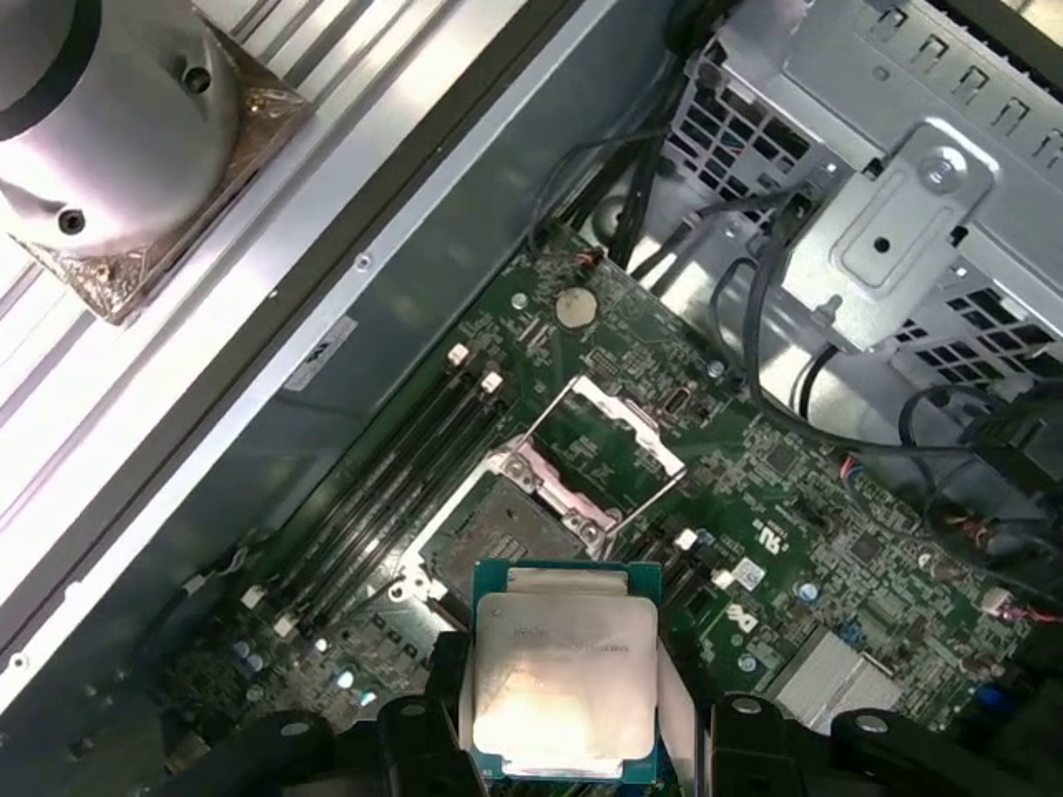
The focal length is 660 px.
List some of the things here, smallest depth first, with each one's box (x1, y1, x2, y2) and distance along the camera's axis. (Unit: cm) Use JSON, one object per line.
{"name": "black cable", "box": [525, 128, 669, 257], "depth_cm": 28.9}
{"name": "black cable", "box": [130, 540, 269, 667], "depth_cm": 29.4}
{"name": "black cable", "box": [897, 384, 1007, 493], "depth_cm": 30.4}
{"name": "black cable", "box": [842, 475, 925, 540], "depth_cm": 31.4}
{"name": "green motherboard", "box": [158, 232, 1026, 737], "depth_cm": 31.5}
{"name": "black cable", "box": [797, 344, 840, 422], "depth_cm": 32.4}
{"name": "black cable", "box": [706, 257, 757, 359], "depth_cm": 33.3}
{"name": "black cable", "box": [608, 60, 688, 271], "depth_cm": 33.5}
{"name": "black cable", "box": [629, 193, 794, 281], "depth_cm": 33.7}
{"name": "black cable", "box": [558, 141, 639, 231], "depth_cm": 34.2}

